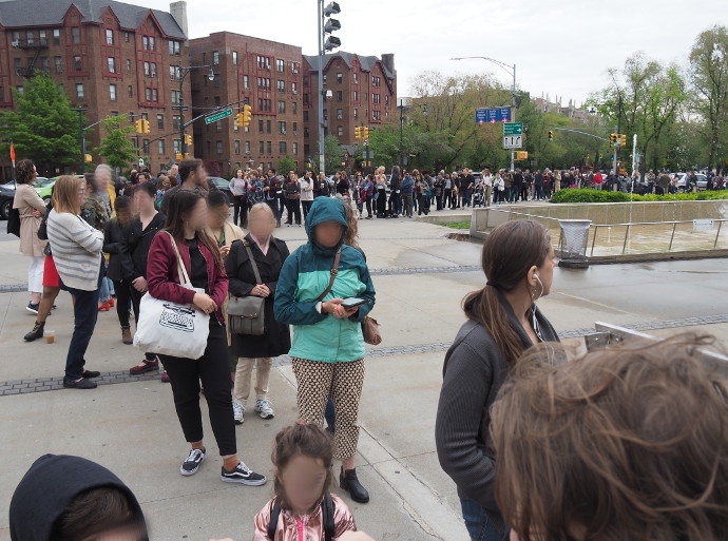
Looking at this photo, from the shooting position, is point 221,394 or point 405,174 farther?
point 405,174

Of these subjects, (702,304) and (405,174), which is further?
(405,174)

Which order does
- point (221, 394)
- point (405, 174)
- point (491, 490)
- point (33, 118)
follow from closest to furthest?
point (491, 490), point (221, 394), point (405, 174), point (33, 118)

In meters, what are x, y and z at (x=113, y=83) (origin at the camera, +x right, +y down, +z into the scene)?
(-28.17, -20.99, 67.81)

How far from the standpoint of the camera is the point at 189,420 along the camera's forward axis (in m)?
4.06

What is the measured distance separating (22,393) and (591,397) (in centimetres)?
579

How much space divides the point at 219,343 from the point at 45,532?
2.89 metres

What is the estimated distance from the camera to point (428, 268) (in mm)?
12281

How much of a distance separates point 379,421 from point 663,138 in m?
70.6

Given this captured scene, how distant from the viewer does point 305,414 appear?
3.82 m

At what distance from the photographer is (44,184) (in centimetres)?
2538

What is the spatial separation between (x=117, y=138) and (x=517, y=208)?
50.8 metres

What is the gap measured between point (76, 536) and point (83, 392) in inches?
189

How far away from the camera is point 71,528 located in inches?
45.3

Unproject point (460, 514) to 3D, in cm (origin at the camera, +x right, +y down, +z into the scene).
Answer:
(59, 148, 366)

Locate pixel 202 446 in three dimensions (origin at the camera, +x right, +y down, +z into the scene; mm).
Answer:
(-1140, 1240, 4246)

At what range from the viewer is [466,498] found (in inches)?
85.0

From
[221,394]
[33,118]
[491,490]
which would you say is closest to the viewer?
[491,490]

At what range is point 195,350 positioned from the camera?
12.2ft

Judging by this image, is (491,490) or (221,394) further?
(221,394)

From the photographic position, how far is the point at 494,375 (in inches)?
79.4

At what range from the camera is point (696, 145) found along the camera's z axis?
211 ft

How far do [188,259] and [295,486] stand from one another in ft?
6.68
